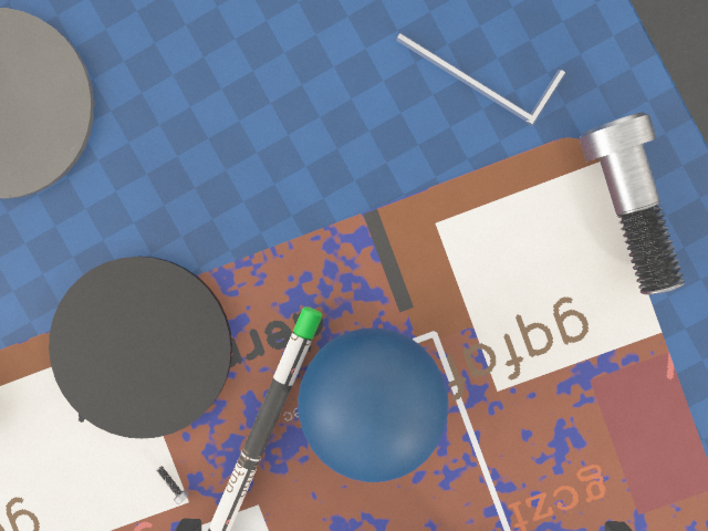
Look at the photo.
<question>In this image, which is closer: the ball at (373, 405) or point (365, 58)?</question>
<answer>the ball at (373, 405)</answer>
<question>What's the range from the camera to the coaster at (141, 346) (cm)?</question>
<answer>29.9cm</answer>
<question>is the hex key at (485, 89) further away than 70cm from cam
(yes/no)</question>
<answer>no</answer>
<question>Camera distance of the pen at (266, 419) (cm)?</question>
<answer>29.2cm</answer>
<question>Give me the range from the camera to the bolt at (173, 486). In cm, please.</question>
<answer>30.1cm</answer>
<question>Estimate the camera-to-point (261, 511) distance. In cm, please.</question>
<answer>30.5cm</answer>
